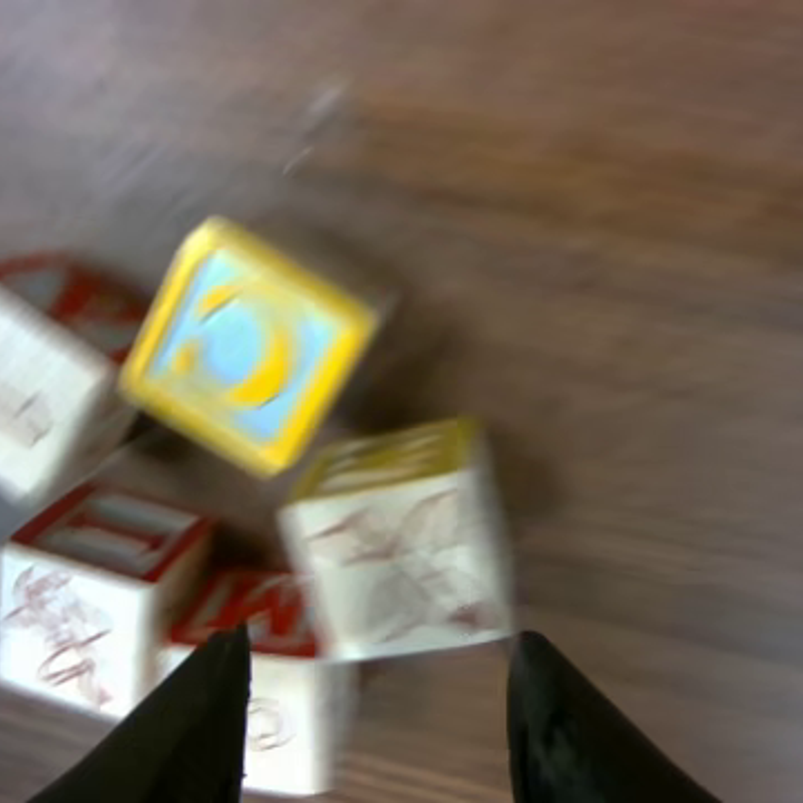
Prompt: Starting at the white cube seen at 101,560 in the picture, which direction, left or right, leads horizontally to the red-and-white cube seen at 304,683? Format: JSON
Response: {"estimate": "right"}

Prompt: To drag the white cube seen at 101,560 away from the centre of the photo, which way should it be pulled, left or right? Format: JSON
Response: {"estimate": "left"}

